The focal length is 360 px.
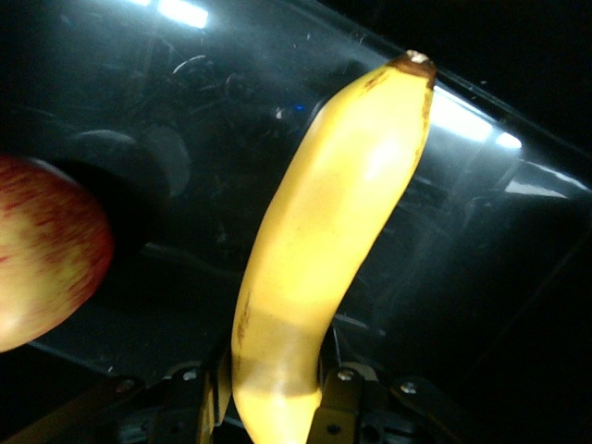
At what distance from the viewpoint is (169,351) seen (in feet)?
0.639

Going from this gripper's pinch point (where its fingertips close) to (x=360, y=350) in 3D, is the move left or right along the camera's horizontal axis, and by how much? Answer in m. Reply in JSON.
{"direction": "right", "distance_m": 0.043}

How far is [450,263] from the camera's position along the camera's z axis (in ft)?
0.564

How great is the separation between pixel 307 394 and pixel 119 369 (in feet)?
0.413

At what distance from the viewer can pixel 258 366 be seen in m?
0.128

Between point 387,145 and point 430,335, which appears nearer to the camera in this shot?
point 387,145

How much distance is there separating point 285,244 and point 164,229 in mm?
81

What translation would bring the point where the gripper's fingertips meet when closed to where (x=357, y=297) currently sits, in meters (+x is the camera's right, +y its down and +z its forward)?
(0.040, -0.026, 0.016)

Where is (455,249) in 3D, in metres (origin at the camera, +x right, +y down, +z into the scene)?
(0.074, 0.011, 0.169)

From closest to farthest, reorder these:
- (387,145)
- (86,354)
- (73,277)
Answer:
(387,145) < (73,277) < (86,354)

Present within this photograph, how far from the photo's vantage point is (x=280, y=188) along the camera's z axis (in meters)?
0.123

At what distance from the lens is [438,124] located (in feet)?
0.492

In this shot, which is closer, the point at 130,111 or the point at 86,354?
the point at 130,111

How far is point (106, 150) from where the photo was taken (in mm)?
158

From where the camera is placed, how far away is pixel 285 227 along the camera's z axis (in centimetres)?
11.6

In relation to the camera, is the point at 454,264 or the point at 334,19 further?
the point at 454,264

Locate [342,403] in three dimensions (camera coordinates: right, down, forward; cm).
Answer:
(1.2, 4.9, 9.9)

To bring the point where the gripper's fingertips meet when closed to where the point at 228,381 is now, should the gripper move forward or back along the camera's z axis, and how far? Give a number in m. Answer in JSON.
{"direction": "back", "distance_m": 0.020}

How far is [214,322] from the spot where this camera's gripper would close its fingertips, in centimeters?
4.3

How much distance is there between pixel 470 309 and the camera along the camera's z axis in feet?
0.593

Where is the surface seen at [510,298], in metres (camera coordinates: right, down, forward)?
(0.105, 0.036, 0.178)

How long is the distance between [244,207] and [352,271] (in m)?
0.064

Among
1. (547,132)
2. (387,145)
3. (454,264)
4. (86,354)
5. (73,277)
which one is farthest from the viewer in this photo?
(86,354)

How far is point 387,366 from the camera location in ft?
0.639

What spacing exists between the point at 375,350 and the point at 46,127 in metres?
0.190

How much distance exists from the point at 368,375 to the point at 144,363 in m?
0.128

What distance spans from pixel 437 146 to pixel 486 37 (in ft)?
0.145
